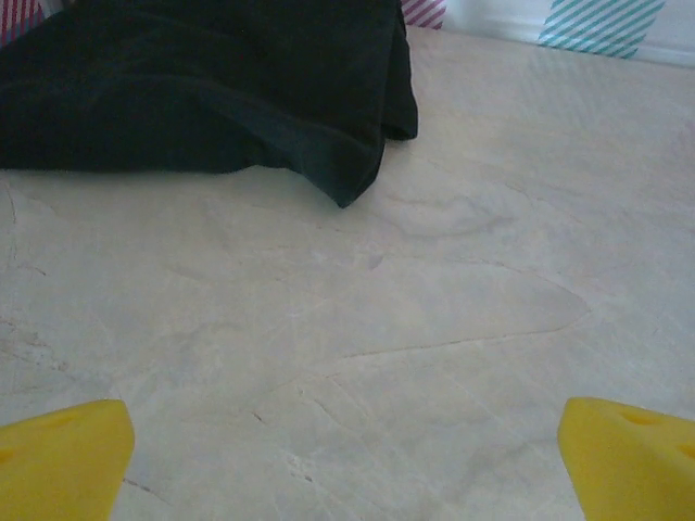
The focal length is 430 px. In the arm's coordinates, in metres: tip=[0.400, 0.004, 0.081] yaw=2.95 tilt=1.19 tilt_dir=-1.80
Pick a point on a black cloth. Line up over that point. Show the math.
Black cloth: at (122, 86)
Spot straight below the gripper: (325, 496)
Error right in the picture: about -0.108 m
Error up in the picture: about 0.169 m
Picture right, in the arm's axes = (cos(yaw), sin(yaw)) = (cos(2.95), sin(2.95)) = (-0.982, 0.190)
Picture up, in the arm's axes = (-sin(yaw), cos(yaw)) = (-0.190, -0.982)
Move = error right * picture right + error up * picture up = -0.108 * (-0.982, 0.190) + 0.169 * (-0.190, -0.982) = (0.074, -0.186) m
Target = tip + move = (0.400, 0.004) + (0.074, -0.186) = (0.474, -0.182) m
Distance to move = sqrt(0.074^2 + (-0.186)^2) = 0.200 m
Lined up before moving (within 0.02 m)? 0.200 >= 0.02, so no
